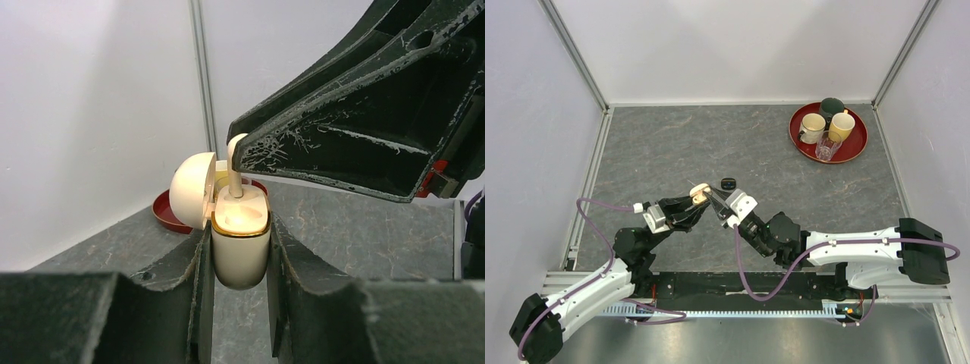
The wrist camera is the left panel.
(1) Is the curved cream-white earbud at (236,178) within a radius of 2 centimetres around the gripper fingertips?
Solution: Nope.
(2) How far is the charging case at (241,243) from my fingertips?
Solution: Around 1.4 inches.
